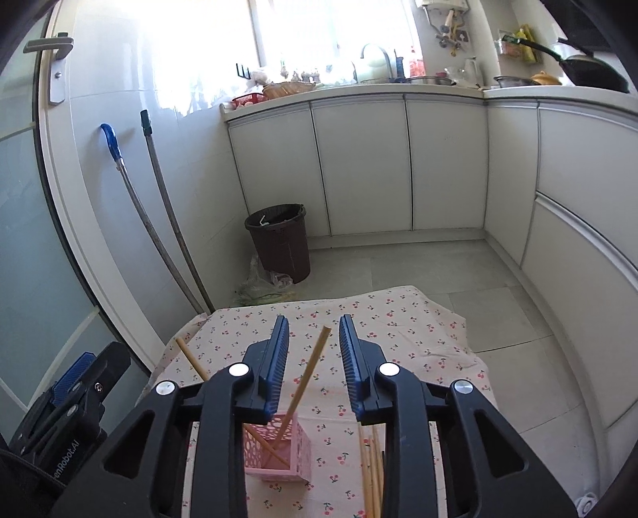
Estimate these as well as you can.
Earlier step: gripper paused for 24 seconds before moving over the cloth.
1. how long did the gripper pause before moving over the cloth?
24 seconds
2. distance camera the dark bin at [281, 239]
[inches]
About 36.9 inches.
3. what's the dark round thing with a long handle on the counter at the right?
It's a frying pan.
4. Work out how far the white cabinets at [358, 167] is from the camera's viewpoint. [inches]
About 39.6 inches.
5. Guess how far the tiled floor at [418, 263] is from the lens. [inches]
About 41.0 inches.
6. distance camera the chopstick at [308, 373]
[inches]
About 8.4 inches.
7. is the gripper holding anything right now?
No, the jaws are open with nothing gripped between them.
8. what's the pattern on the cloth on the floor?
It has a scattered print of small reddish motifs on a pale background.
